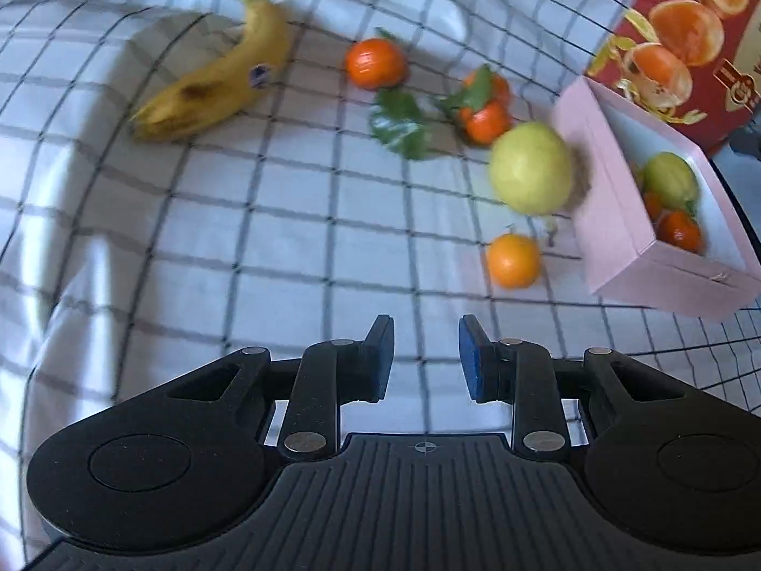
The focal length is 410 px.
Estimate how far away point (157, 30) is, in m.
0.201
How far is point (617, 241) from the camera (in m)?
0.254
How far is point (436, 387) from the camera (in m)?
0.186
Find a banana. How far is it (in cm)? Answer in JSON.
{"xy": [231, 82], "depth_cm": 21.5}
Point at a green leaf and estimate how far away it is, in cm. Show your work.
Pixel: (397, 121)
Endpoints: (369, 124), (426, 124)
Apparent size = 426 − 369 = 57 px
Real size ≈ 4.0 cm
Distance from the camera = focal length × real size / apparent size = 410 × 4.0 / 57 = 28.8 cm
